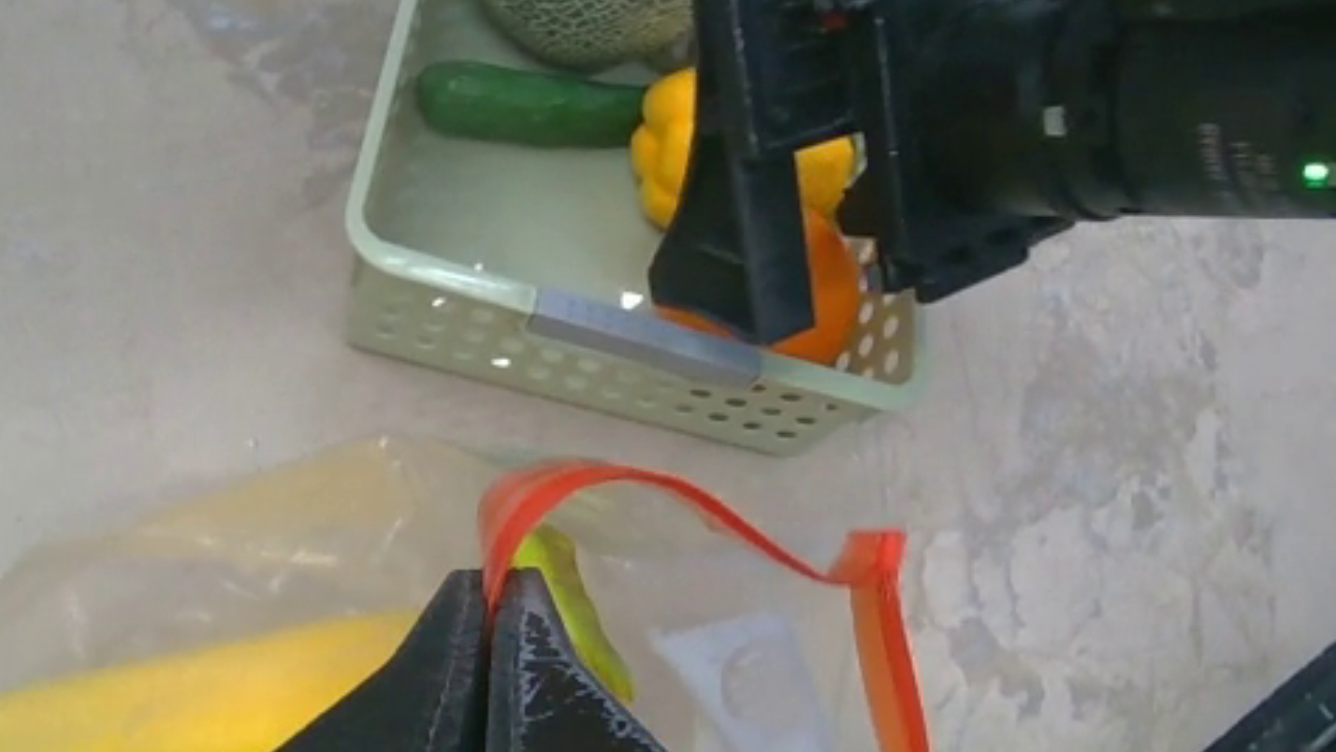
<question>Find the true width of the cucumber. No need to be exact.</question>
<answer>3 cm</answer>
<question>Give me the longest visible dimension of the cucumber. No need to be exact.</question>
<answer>10 cm</answer>
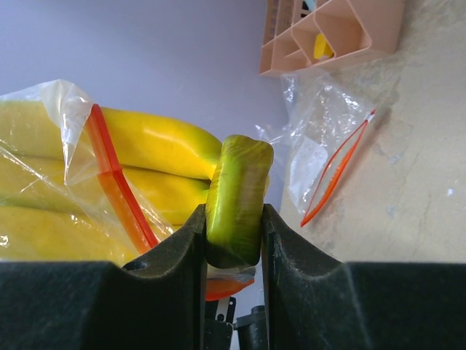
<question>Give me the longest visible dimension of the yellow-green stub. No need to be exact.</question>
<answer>5 cm</answer>
